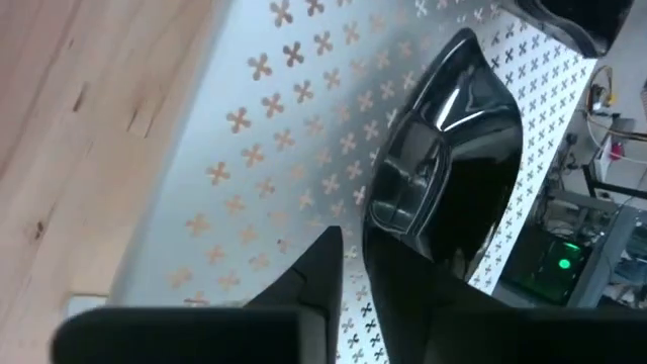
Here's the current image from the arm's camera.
In the wrist camera view, aligning the jaws with the glossy black plate seen at (x=451, y=161) takes a move of 0.039 m to the right and 0.019 m up.
Along the gripper's pointing direction, the glossy black plate seen at (x=451, y=161) lies ahead of the fingertips by 0.026 m.
